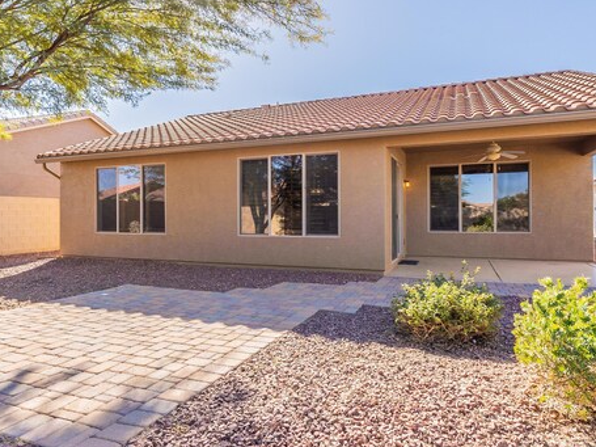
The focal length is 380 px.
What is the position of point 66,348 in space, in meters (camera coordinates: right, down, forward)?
(-2.48, 1.33, 4.21)

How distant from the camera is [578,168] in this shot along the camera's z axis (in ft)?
30.4

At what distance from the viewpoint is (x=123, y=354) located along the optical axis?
3.99 metres

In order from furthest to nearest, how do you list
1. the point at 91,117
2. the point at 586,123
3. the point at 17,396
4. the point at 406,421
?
the point at 91,117 > the point at 586,123 > the point at 17,396 > the point at 406,421

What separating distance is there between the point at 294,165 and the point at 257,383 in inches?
240

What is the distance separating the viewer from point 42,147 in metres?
17.0

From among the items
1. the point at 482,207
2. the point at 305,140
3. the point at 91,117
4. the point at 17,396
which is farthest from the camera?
the point at 91,117

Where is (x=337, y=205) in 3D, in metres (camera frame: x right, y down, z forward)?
(0.89, -0.42, 8.33)

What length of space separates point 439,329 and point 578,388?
5.56 feet

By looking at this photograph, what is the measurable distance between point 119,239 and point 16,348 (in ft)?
23.5

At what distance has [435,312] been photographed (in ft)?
13.4

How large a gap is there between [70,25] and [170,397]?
6.06 m

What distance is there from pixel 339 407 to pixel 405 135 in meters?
6.03

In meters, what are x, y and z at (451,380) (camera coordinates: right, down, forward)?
(1.30, 1.32, 3.16)

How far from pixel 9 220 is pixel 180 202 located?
7.30 m

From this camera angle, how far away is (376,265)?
8.02 metres

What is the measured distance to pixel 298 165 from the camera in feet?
28.4

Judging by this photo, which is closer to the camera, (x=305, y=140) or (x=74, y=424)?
(x=74, y=424)

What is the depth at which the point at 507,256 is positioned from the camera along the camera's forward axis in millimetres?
9891

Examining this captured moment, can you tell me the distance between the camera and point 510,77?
10.8 meters

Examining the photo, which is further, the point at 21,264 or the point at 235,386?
the point at 21,264

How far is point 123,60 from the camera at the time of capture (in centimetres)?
708
